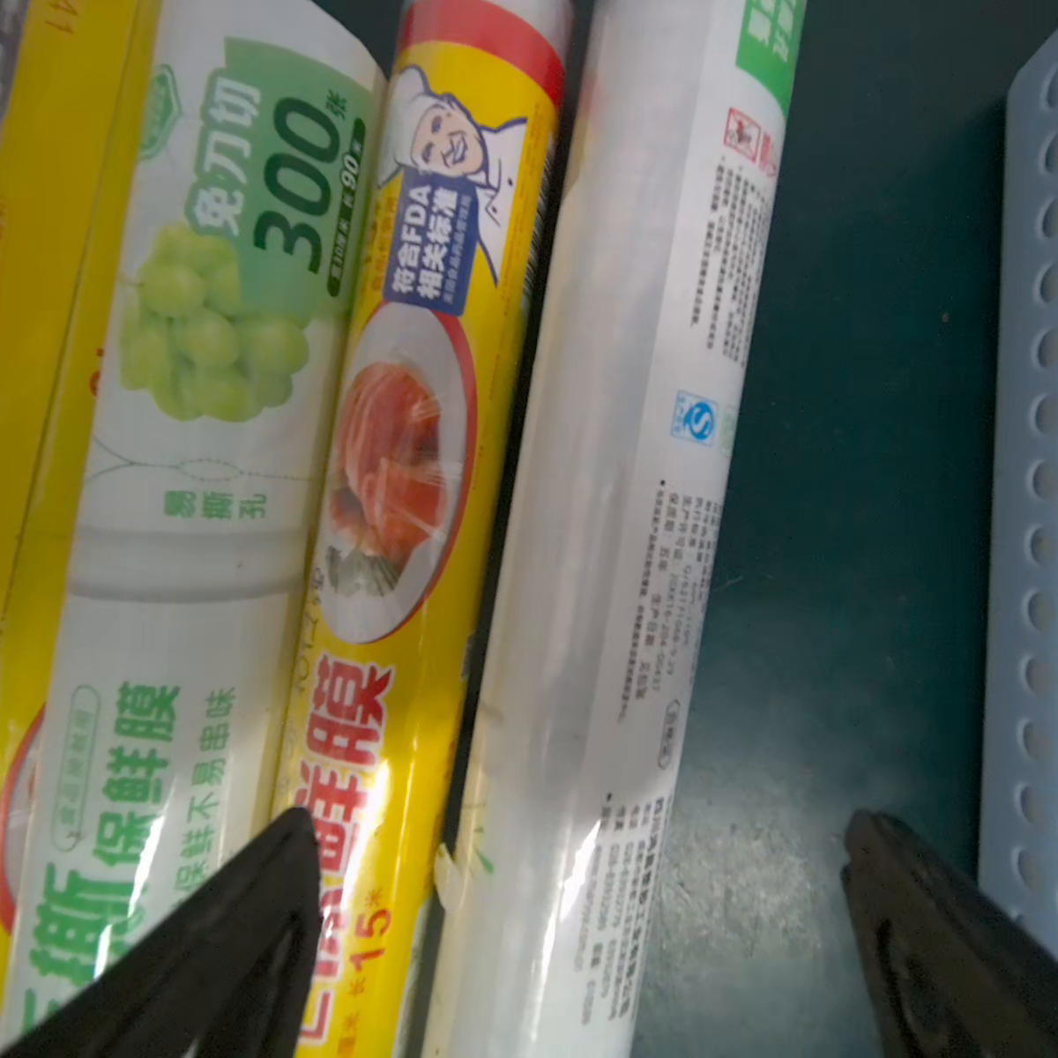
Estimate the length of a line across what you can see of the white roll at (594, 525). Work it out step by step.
Real size: about 4.3 cm
Opposite edges: (512, 511), (714, 546)
Size in pixels = sqrt((714 - 512)^2 + (546 - 511)^2) = 205 px
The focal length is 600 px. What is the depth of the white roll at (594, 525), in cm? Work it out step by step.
Distance = focal length * real size / size in pixels = 600 * 4.3 / 205 = 12.6 cm
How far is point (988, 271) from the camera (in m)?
0.164
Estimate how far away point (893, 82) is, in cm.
16.5
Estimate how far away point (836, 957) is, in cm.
16.7
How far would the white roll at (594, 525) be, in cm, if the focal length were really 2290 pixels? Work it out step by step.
Distance = focal length * real size / size in pixels = 2290 * 4.3 / 205 = 48.0 cm
